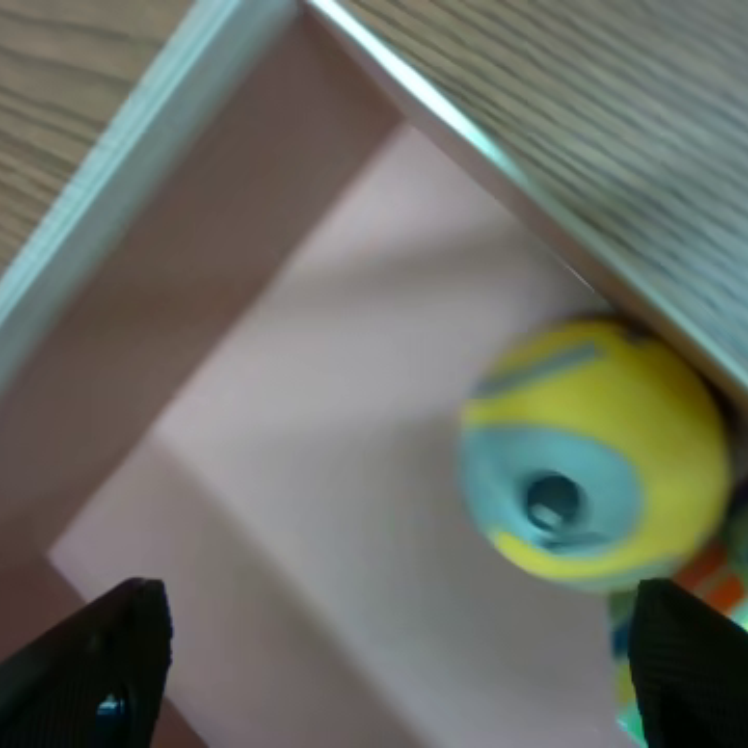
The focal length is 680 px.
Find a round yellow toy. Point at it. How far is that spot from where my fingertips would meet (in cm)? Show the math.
Where the fingertips would meet: pixel (387, 618), depth ≈ 9.5 cm
Round yellow toy: pixel (595, 478), depth ≈ 12.5 cm
Forward = object depth − fingertip depth = 12.5 − 9.5 = 3.0 cm
Right of the fingertips ≈ 3.9 cm
Down from the fingertips ≈ -1.5 cm
Total distance = √(forward² + right² + down²) = √(3.0² + 3.9² + (-1.5)²) = 5.1 cm
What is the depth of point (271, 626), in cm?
21.1
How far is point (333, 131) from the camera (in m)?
0.162
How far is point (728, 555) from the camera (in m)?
0.138
